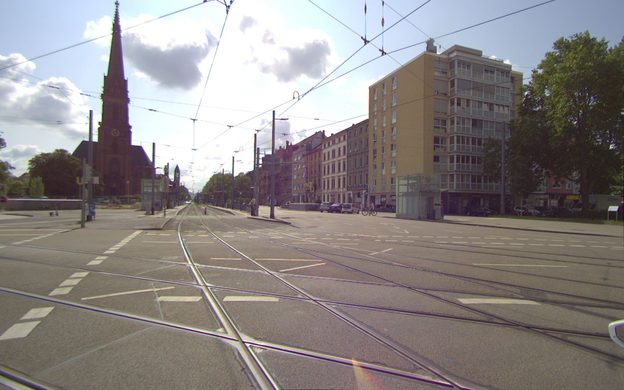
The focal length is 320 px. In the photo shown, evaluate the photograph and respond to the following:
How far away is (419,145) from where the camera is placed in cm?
4709

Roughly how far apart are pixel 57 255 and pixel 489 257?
37.3 feet

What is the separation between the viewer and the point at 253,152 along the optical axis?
37.3 metres

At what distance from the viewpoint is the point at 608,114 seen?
3066cm

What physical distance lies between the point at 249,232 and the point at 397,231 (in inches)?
290

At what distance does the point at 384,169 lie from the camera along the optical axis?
55386 millimetres

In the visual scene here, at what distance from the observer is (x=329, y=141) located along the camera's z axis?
3072 inches

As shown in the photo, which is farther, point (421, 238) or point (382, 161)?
point (382, 161)

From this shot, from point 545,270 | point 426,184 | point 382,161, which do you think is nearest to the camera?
point 545,270

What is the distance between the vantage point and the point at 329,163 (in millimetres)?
78206

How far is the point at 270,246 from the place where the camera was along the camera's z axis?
10.6 m

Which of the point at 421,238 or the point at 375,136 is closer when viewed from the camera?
the point at 421,238

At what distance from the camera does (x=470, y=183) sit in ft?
158

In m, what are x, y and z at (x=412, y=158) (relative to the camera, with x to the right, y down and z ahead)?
(14.81, -5.70, 48.47)

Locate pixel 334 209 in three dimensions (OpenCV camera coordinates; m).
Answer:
(3.15, 1.74, 49.10)

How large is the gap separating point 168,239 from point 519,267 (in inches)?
447

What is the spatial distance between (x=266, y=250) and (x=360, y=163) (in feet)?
182

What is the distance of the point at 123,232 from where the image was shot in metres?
13.9

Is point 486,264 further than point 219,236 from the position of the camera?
No

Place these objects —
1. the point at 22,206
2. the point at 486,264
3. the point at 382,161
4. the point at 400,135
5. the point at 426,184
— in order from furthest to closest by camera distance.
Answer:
1. the point at 382,161
2. the point at 400,135
3. the point at 22,206
4. the point at 426,184
5. the point at 486,264

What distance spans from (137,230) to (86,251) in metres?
6.28

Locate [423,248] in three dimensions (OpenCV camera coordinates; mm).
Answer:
(3588, 1596, 10473)

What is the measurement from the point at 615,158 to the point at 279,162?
42147mm
